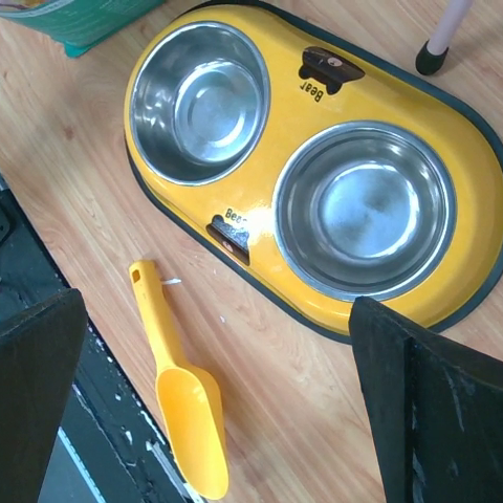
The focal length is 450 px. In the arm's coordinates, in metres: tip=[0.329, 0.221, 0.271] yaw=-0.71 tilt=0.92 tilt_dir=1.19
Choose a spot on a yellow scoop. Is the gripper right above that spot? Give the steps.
Yellow scoop: at (187, 388)
Where the gripper would land: (342, 264)
Gap right in the image ≈ -0.141 m
Gap up in the image ≈ -0.118 m
Image right, in the arm's axes = (cos(yaw), sin(yaw)) = (cos(-0.71), sin(-0.71)) = (0.758, -0.652)
Image up, in the arm's axes = (-sin(yaw), cos(yaw)) = (0.652, 0.758)
Move = gap right · image right + gap up · image up = -0.141 · (0.758, -0.652) + (-0.118) · (0.652, 0.758) = (-0.184, 0.002) m
New position = tip + move = (0.329, 0.221) + (-0.184, 0.002) = (0.145, 0.223) m
Distance to move = √((-0.184)² + 0.002²) = 0.184 m
Lined up (within 0.02 m)? 0.184 ≥ 0.02, so no
